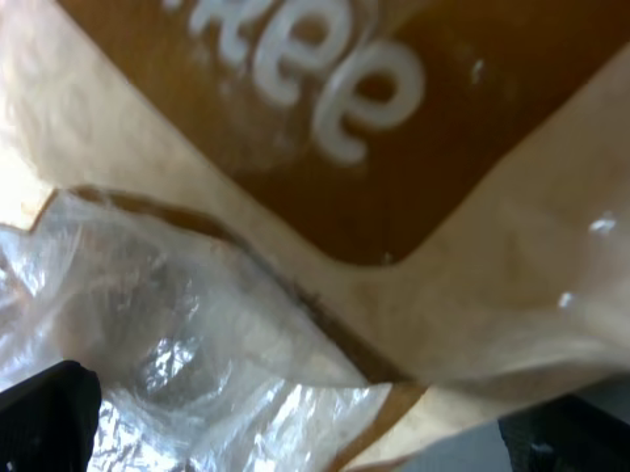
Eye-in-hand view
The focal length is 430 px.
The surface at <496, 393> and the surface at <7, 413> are 9.0 centimeters apart.
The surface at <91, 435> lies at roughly 9.4 centimeters from the camera.
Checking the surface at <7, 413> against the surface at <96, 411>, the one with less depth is the surface at <7, 413>.
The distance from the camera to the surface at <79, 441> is 8.9 centimeters.
